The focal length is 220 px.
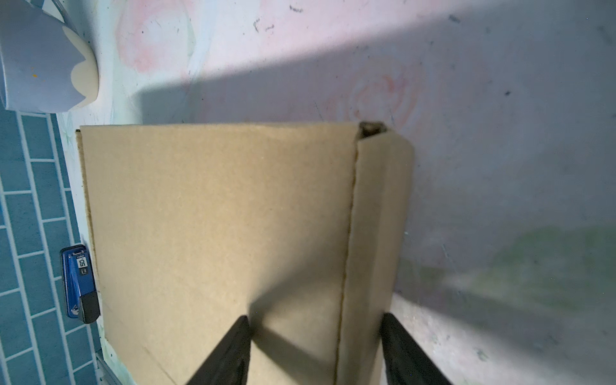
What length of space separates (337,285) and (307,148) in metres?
0.04

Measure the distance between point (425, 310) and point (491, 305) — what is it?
2.6cm

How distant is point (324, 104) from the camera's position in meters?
0.12

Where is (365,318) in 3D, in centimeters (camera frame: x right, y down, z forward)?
(1.9, 3.8, 7.4)

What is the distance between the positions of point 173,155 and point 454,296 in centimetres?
14.9

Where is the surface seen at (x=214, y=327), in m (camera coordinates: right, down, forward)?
(-0.049, 0.060, 0.109)

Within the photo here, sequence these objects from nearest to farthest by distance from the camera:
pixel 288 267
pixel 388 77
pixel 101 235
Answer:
pixel 288 267
pixel 388 77
pixel 101 235

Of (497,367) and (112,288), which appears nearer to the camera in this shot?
(497,367)

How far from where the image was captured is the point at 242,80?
15.1 centimetres

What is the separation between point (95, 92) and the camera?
303 mm

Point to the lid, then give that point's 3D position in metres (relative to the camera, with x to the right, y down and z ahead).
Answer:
(217,217), at (-0.042, 0.008, 0.098)

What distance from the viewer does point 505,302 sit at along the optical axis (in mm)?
86

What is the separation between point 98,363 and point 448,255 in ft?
2.74

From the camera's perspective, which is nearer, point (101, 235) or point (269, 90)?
point (269, 90)

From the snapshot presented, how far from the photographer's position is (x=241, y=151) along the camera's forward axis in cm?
8.5

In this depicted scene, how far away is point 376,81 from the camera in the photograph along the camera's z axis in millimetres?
103

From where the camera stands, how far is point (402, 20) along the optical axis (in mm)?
94

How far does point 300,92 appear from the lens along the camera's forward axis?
4.98 inches
